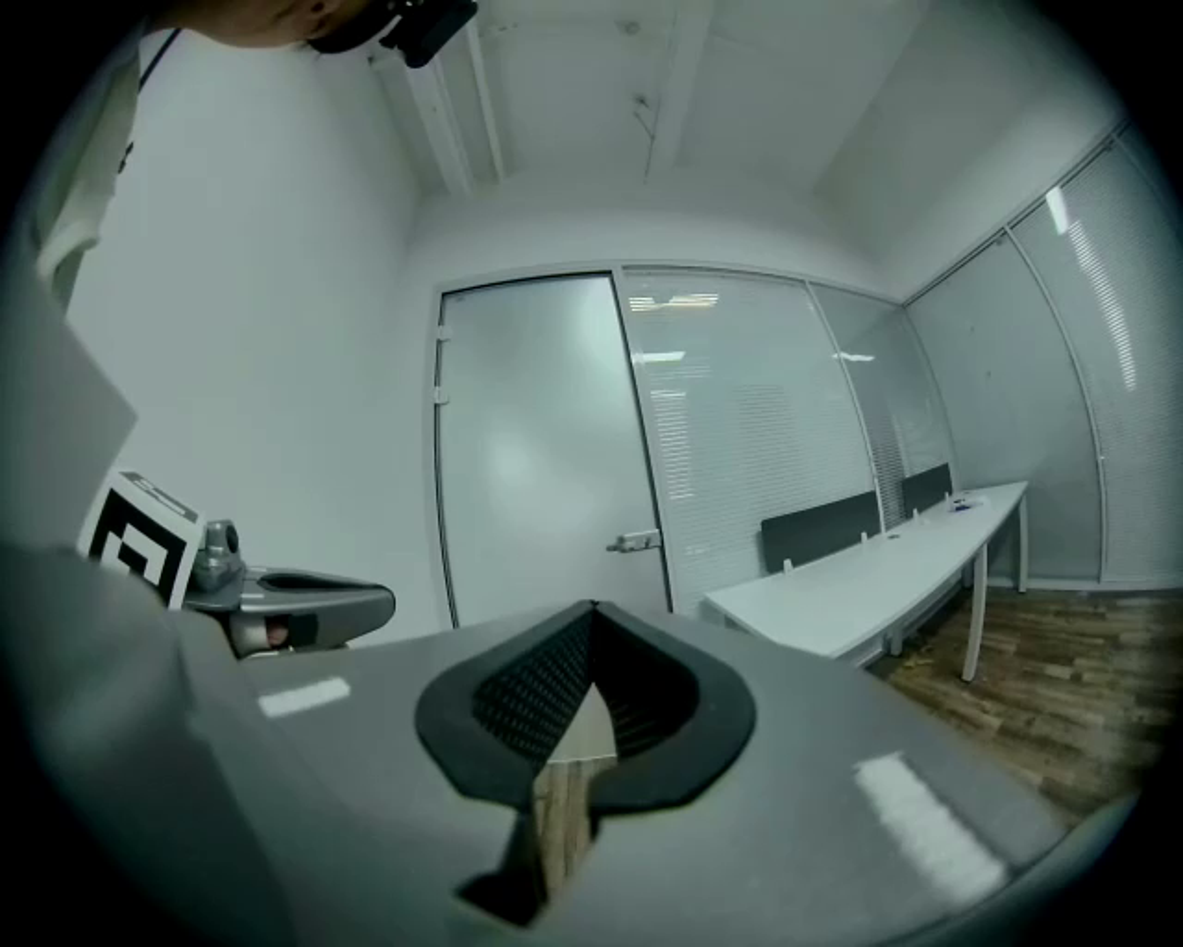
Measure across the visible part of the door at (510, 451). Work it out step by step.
Physical size ≈ 88.4 cm
Edges: (434, 460), (643, 437)
Size in pixels = √((643 − 434)² + (460 − 437)²) = 210 px
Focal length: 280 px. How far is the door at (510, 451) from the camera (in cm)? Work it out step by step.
Depth = focal length × physical size / size in pixels = 280 × 88.4 / 210 = 117.9 cm
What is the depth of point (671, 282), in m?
1.264
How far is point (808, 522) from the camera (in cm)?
102.7
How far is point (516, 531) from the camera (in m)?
1.052
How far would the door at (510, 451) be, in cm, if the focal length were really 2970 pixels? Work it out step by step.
Depth = focal length × physical size / size in pixels = 2970 × 88.4 / 210 = 1250.2 cm
